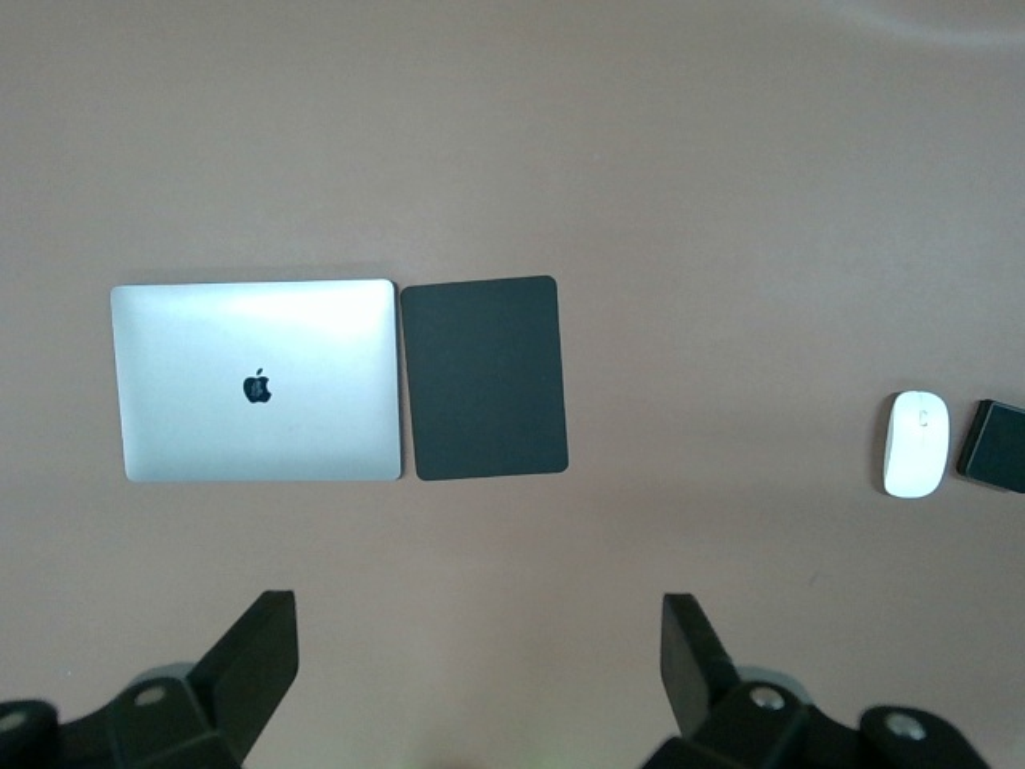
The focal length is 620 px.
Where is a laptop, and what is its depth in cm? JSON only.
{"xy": [250, 380], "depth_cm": 65.6}
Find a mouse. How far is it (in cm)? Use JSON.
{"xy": [920, 417], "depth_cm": 63.3}
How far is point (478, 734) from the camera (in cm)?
69.9
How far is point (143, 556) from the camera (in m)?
0.686
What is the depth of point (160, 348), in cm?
65.6
